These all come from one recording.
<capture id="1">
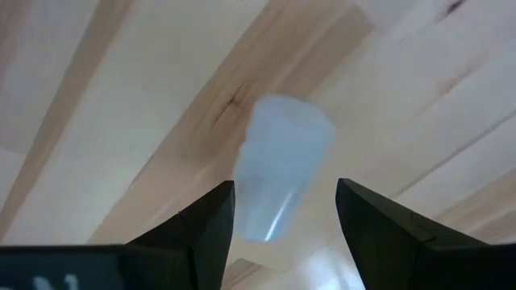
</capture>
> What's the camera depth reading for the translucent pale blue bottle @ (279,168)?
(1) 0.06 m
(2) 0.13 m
2
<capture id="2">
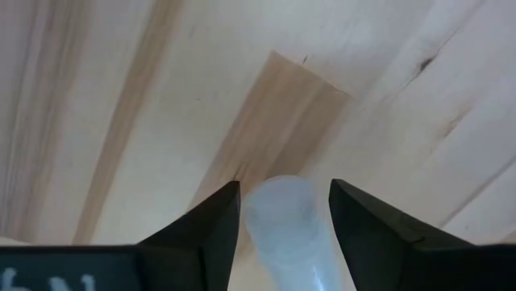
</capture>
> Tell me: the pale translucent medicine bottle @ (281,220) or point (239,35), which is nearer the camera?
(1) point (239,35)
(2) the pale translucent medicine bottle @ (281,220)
1
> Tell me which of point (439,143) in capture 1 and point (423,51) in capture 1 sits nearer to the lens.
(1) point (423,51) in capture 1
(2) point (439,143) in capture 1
1
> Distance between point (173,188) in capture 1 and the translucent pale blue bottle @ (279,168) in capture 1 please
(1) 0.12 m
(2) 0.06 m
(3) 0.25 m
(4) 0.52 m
2
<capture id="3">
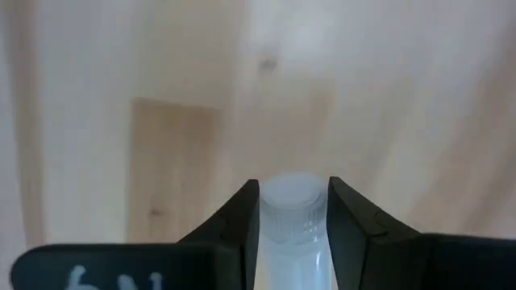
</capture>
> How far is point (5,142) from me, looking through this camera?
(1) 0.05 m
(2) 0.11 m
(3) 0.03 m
2
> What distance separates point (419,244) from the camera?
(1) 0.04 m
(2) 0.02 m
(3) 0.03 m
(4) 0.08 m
1
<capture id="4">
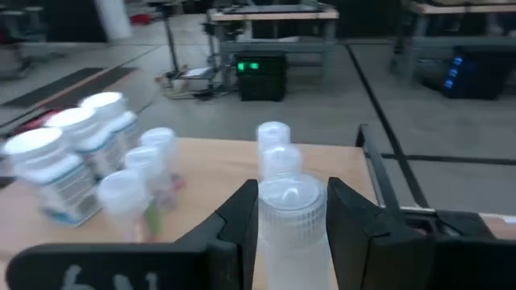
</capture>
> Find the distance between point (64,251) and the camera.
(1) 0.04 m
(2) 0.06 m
1
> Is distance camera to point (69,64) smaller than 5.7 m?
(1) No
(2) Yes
2
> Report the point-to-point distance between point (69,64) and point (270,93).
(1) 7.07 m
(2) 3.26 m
2
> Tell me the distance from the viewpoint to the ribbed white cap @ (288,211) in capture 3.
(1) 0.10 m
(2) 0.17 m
1
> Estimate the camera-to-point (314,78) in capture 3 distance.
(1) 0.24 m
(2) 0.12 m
2
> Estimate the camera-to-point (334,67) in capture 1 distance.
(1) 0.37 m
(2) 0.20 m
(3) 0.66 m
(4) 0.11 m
4
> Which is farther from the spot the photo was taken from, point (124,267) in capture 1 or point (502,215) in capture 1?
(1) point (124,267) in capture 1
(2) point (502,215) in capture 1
2
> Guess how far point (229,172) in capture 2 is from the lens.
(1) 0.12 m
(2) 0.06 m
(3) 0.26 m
1
